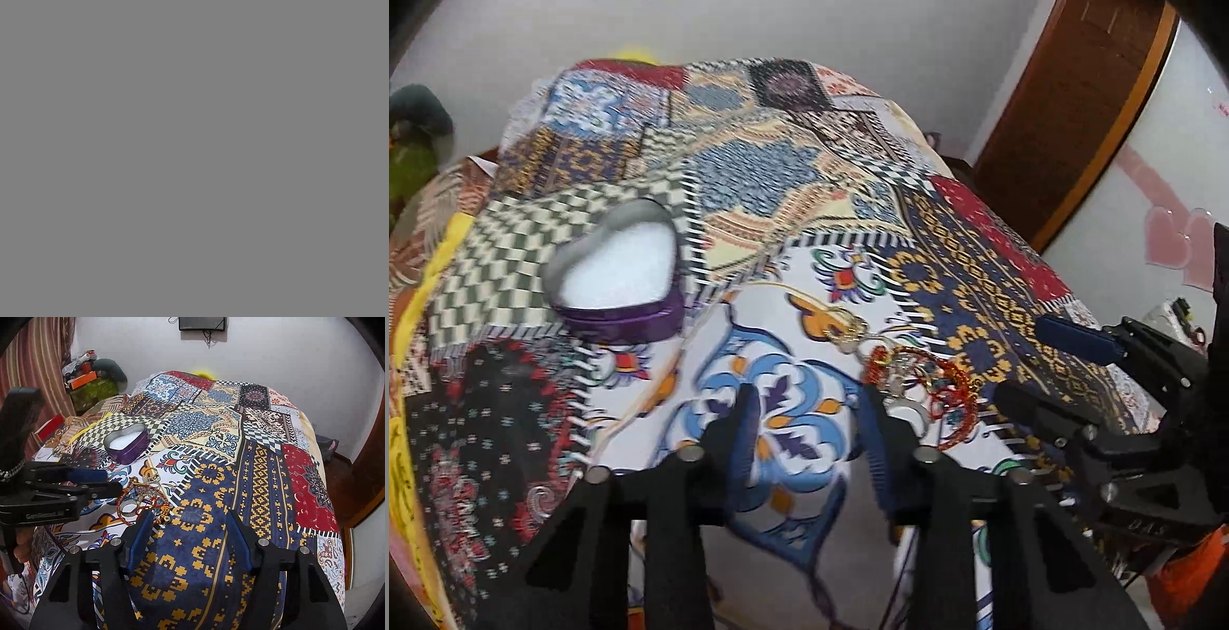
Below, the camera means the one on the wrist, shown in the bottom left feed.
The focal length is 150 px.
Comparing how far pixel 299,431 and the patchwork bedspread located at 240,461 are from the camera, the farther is pixel 299,431.
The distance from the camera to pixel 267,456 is 9.6 inches.
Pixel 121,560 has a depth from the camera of 2.5 inches.
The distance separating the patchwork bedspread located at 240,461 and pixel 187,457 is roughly 3.4 inches.
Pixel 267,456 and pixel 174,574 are 9.5 inches apart.
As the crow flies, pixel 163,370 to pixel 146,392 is 40.9 inches.
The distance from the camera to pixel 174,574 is 3.7 inches.
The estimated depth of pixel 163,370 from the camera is 47.8 inches.
